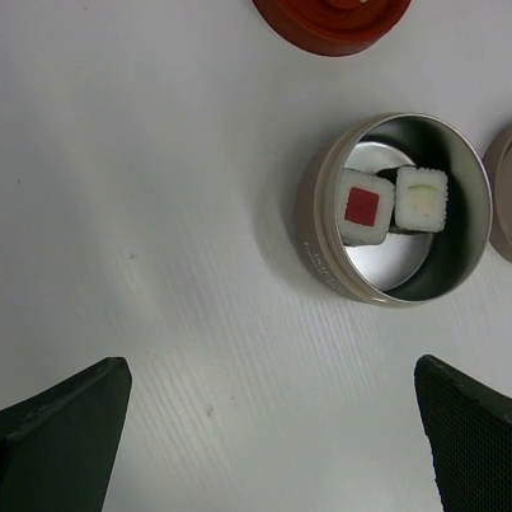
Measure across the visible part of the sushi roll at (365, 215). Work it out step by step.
Real size ≈ 4.2 cm
Edges: (365, 174), (365, 244)
Size in pixels = 244 - 174 = 70 px
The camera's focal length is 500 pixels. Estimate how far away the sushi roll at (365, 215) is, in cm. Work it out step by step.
Depth = focal length × real size / size in pixels = 500 × 4.2 / 70 = 30.0 cm
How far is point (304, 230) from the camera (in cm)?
30.1
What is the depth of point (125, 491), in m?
0.291
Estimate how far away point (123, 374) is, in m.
0.146
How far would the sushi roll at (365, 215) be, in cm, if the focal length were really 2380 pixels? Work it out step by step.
Depth = focal length × real size / size in pixels = 2380 × 4.2 / 70 = 142.8 cm
